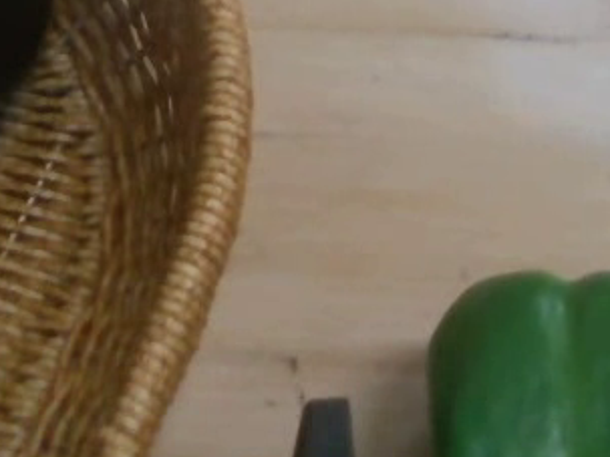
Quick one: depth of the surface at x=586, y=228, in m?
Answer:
Roughly 0.311 meters.
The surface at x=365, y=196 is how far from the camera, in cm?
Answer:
Roughly 31.8 centimeters.
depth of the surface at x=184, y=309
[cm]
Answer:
Roughly 23.3 centimeters.
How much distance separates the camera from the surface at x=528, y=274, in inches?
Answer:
Roughly 10.1 inches.
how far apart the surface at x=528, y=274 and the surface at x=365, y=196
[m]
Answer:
Roughly 0.071 meters.
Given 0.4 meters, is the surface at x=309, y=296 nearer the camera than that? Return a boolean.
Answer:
True
